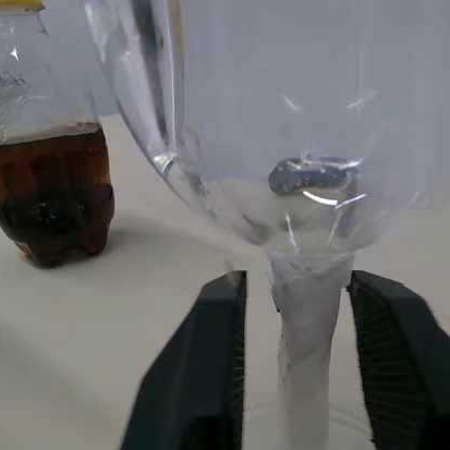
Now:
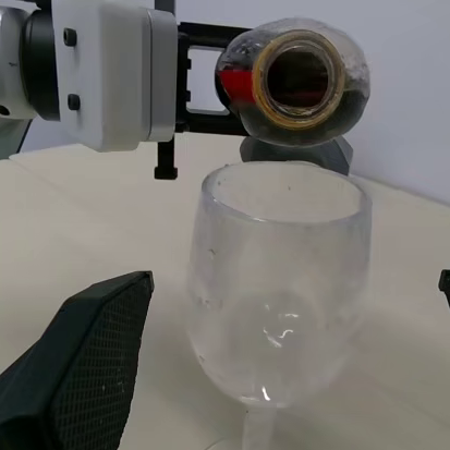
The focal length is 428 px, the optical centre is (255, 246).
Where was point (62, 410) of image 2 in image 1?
on the gripper
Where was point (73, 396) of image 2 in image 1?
on the gripper
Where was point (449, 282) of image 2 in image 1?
on the gripper
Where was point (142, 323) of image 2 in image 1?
on the gripper
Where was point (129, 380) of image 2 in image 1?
on the gripper
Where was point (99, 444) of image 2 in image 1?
on the gripper
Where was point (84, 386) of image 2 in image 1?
on the gripper
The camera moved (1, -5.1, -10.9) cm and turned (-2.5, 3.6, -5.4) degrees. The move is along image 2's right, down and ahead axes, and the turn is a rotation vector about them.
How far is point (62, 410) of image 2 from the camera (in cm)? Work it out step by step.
Match in image 1: it moves with the camera, so can't triangulate
Depth ~ 5.9 cm
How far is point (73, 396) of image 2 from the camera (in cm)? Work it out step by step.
Match in image 1: it moves with the camera, so can't triangulate
Depth ~ 6.2 cm
